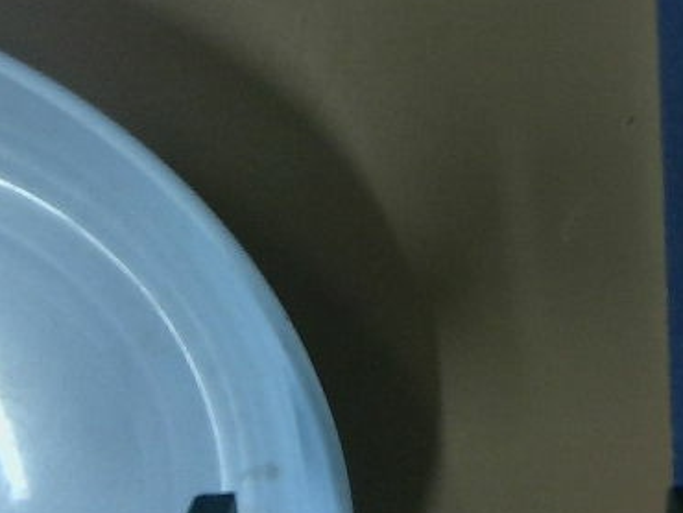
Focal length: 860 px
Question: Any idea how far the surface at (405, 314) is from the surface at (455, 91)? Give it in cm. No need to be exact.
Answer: 4 cm

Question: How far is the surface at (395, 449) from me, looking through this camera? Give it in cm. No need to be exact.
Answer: 18 cm

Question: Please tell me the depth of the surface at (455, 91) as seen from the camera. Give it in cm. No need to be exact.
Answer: 15 cm

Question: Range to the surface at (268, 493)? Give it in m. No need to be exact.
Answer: 0.17 m

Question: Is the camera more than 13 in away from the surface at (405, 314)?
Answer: no

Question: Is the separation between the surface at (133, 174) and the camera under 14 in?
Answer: yes

